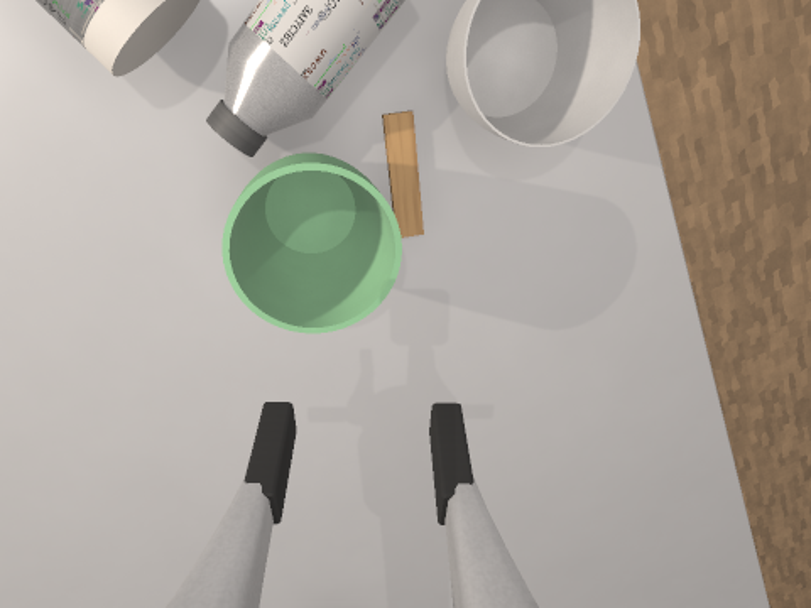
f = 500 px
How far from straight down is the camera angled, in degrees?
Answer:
27 degrees
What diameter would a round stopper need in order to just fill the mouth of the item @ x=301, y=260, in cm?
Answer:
7.8 centimetres
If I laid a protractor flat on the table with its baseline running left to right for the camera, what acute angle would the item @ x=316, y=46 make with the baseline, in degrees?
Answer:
47 degrees
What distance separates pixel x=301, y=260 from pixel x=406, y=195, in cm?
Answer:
7.9 centimetres
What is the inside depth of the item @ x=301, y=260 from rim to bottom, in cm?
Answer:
8.8 centimetres
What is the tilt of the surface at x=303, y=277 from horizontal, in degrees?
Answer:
80 degrees
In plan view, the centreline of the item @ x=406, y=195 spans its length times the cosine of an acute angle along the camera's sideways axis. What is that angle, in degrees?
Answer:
84 degrees
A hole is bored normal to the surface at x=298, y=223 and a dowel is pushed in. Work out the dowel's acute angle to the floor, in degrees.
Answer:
90 degrees
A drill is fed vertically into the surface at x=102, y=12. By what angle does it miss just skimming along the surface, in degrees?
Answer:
73 degrees
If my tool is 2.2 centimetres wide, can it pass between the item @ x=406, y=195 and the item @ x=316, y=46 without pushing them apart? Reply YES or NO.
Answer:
YES
